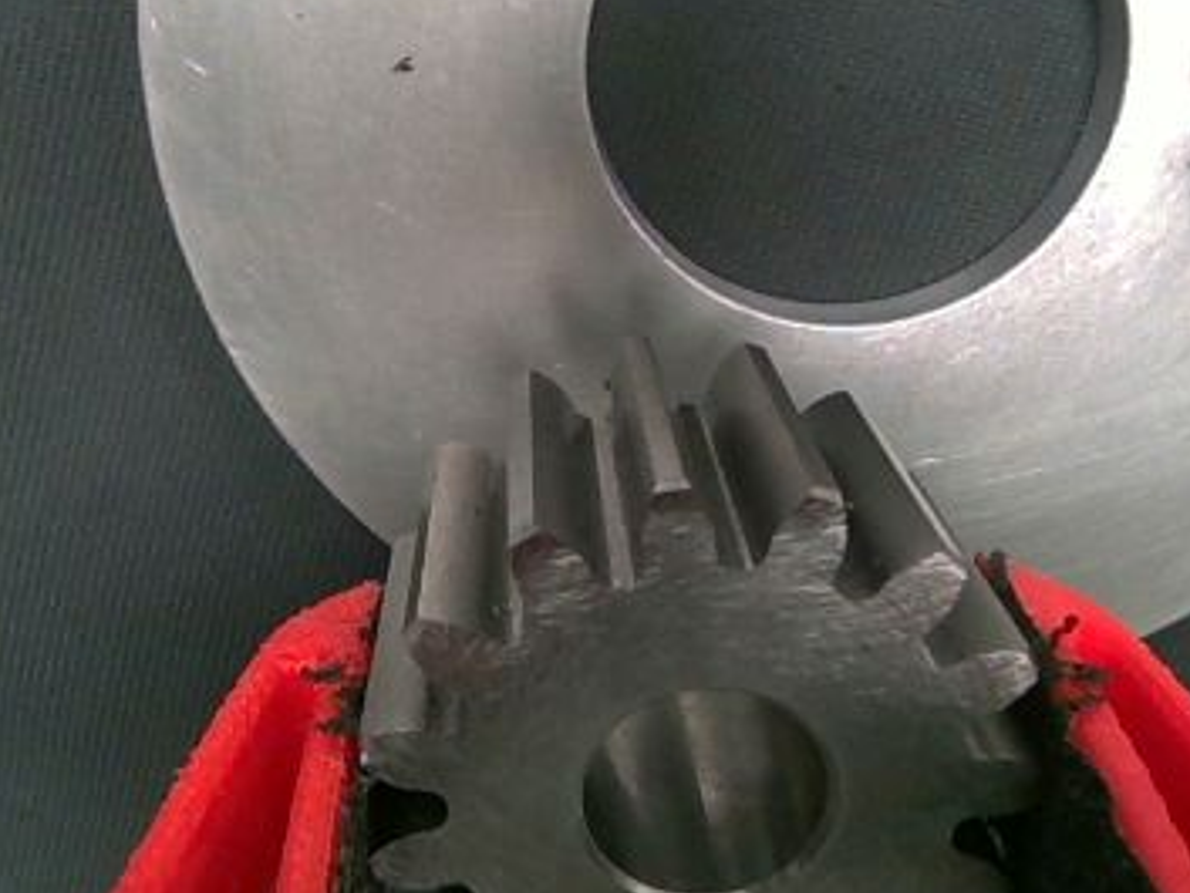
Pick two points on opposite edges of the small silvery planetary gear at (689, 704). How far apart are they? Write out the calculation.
Real size ≈ 3.8 cm
Endpoints: (369, 704), (1009, 704)
Size in pixels = 1009 − 369 = 640 px
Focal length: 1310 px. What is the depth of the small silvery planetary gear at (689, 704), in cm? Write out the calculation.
Distance from the camera = focal length × real size / size in pixels = 1310 × 3.8 / 640 = 7.8 cm
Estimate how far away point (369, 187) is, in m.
0.126
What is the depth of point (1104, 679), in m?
0.078
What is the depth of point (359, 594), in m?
0.089
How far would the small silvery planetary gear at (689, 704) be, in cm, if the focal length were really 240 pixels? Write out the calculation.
Distance from the camera = focal length × real size / size in pixels = 240 × 3.8 / 640 = 1.4 cm
